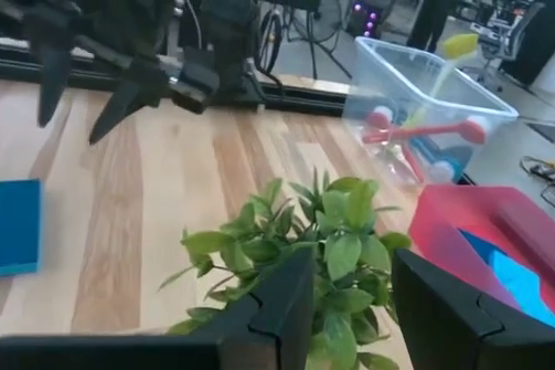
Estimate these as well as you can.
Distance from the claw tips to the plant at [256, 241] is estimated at 11.1 centimetres.
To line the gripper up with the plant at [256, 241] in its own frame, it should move 4.7 centimetres left and 4.1 centimetres down.
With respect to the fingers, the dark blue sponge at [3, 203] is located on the left.
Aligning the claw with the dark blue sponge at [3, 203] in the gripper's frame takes 29.9 centimetres left and 6.3 centimetres down.
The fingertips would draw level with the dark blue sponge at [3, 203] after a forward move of 20.6 centimetres.
